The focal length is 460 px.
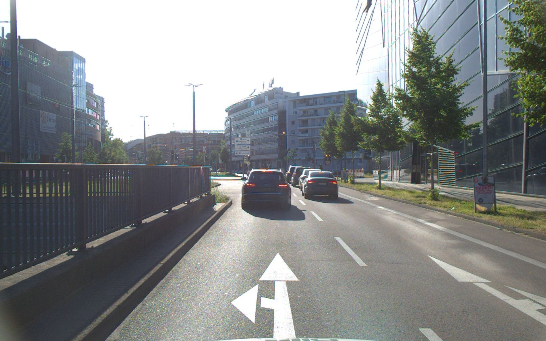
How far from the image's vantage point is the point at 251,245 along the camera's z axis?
9213 mm

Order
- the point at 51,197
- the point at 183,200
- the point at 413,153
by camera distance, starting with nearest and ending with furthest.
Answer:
the point at 51,197
the point at 183,200
the point at 413,153

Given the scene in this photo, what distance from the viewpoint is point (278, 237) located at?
401 inches

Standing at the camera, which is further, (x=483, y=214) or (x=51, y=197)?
(x=483, y=214)

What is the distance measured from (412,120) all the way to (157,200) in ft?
51.0

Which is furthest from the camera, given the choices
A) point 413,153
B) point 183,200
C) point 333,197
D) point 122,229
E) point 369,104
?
point 413,153

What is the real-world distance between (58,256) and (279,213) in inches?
432

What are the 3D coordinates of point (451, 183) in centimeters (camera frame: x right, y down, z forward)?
(1139, 99, 2998)

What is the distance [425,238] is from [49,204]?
8209mm

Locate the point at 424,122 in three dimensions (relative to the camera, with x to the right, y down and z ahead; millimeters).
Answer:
(6442, -1872, 20148)

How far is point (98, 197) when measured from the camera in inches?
233

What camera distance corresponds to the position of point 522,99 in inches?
465

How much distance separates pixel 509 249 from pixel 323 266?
4.32 meters

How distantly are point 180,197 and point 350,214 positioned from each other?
6.53m

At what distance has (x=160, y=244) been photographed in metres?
8.26

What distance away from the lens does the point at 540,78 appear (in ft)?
36.9

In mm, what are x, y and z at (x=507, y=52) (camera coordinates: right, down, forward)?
(5587, -2668, 11168)

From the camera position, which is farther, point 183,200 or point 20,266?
point 183,200

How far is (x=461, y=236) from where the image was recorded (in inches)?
430

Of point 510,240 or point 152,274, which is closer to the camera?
point 152,274

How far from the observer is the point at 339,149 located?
40.8 metres

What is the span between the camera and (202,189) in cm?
1545

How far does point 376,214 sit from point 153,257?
10.1 meters
